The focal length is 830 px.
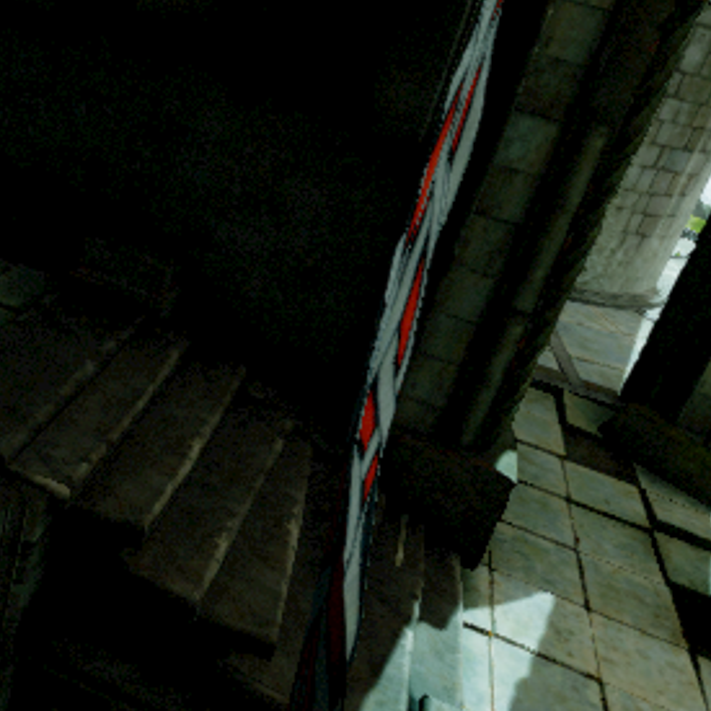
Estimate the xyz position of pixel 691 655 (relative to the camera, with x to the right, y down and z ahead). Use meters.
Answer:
(2.55, 2.33, 7.75)

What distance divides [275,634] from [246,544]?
732mm

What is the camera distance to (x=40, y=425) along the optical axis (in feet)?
17.2

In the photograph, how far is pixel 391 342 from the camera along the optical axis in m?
2.68

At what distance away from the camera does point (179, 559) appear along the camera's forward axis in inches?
208

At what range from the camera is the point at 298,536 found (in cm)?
619

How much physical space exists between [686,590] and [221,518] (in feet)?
15.5

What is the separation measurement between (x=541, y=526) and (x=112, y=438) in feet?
15.1

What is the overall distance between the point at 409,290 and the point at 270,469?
4020mm

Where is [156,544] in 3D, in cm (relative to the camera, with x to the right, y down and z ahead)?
(-130, 120, 533)

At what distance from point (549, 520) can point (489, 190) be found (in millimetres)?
3718

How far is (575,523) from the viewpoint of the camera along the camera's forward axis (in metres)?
8.86

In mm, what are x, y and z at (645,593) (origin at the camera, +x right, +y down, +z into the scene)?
(2371, 1992, 8223)

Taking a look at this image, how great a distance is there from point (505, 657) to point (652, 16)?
466 centimetres

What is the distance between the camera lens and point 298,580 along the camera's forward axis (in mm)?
5996

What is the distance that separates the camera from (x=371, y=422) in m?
2.81

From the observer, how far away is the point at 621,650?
24.3ft

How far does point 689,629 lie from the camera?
8051mm
